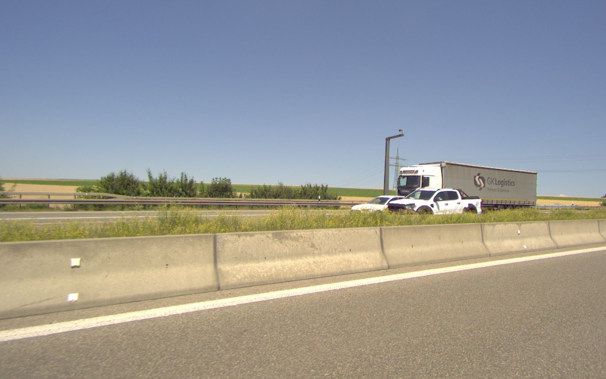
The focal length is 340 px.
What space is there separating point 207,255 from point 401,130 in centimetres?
3345

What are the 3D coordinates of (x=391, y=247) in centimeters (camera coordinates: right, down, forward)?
(187, 118, 709)

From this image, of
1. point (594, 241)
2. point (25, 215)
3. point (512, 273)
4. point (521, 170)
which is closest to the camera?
point (25, 215)

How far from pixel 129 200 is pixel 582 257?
76.9 feet

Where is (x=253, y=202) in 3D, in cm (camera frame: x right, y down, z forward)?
(-444, 114, 2982)

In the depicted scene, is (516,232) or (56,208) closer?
(516,232)

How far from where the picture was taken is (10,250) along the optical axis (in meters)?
3.98

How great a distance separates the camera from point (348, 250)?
655 cm

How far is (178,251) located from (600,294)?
6.60 metres

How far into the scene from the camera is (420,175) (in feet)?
83.6

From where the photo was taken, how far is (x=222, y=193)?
28.4 meters

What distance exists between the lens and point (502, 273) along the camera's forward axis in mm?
6566

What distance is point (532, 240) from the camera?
988 cm

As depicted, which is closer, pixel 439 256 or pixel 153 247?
pixel 153 247

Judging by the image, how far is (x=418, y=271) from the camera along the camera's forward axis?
21.3 ft

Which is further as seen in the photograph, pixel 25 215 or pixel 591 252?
pixel 591 252

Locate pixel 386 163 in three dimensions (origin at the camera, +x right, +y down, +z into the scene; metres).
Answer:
(9.22, -2.78, 37.15)

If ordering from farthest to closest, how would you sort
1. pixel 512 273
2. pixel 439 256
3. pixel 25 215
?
1. pixel 439 256
2. pixel 512 273
3. pixel 25 215

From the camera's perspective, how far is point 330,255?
246 inches

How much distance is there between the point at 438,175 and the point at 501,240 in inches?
714

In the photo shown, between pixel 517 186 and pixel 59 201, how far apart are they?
37.1 m

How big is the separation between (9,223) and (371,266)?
22.3 feet

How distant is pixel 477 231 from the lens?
8.74 m
